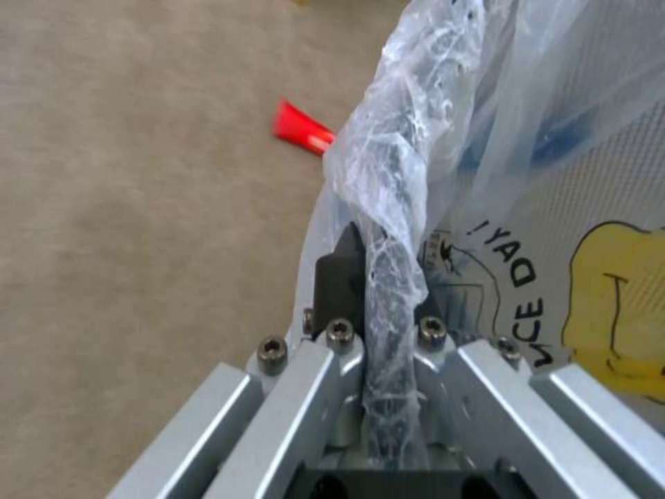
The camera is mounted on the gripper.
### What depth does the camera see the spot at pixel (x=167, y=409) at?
39.0 centimetres

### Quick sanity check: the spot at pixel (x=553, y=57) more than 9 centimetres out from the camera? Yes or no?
yes

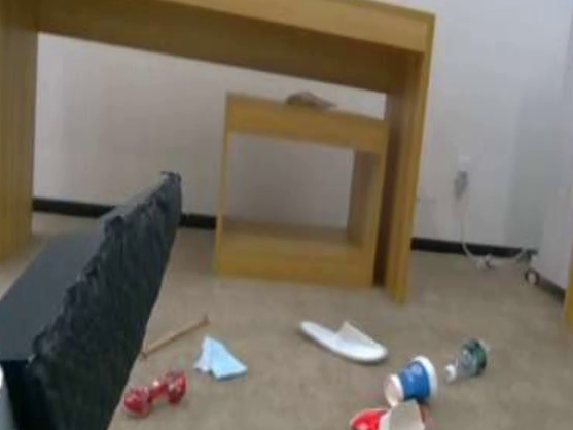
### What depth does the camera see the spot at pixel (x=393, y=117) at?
184.8 centimetres

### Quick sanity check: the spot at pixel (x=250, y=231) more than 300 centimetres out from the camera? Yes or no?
no

